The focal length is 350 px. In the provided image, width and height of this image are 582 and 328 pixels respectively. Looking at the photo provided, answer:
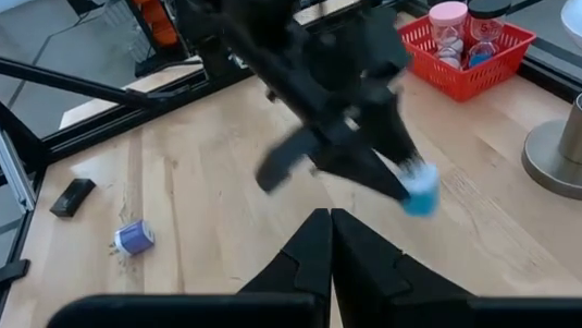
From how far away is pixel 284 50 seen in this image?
26.1 centimetres

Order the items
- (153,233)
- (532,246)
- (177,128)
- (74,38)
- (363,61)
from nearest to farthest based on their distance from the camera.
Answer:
(363,61), (532,246), (153,233), (177,128), (74,38)

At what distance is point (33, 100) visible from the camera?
2.937 m

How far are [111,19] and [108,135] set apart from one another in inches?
92.72

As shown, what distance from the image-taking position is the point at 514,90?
447 millimetres

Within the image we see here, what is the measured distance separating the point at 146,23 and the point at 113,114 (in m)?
2.085

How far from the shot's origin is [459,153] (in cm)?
40.4

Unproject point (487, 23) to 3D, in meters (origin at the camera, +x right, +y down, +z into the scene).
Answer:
(0.238, -0.170, 0.422)

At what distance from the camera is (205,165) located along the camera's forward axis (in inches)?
20.40

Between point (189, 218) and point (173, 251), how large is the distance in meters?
0.047

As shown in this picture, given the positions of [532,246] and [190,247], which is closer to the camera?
[532,246]

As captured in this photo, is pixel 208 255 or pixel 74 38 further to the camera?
pixel 74 38

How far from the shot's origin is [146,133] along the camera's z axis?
624mm

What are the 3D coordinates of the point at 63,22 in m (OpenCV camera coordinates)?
(-2.728, -1.697, 4.220)

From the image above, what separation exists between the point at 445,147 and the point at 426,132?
35mm

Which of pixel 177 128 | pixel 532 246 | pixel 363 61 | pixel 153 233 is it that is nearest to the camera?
pixel 363 61

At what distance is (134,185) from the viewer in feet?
1.738

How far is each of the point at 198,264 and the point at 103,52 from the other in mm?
3411

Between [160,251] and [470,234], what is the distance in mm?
344

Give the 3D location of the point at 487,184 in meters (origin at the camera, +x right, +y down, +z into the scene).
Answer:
(0.206, 0.022, 0.366)

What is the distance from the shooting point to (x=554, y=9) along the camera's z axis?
75.07 inches

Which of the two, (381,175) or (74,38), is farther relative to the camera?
(74,38)

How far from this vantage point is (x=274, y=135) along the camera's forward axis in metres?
0.520
